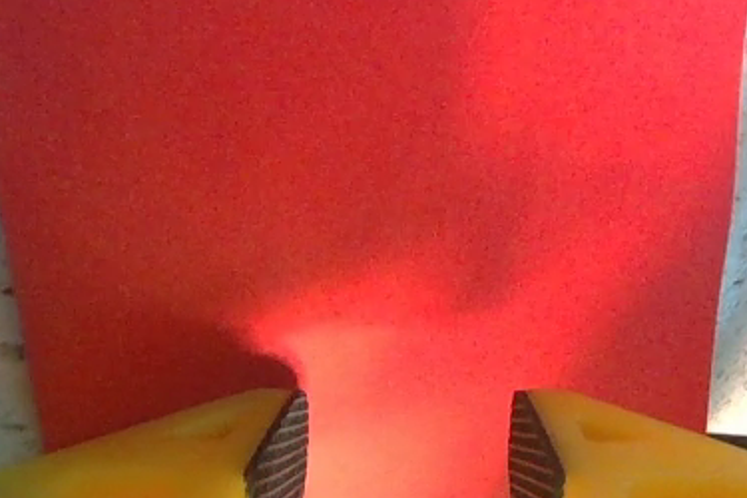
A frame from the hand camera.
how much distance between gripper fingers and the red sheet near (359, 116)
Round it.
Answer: 4 cm
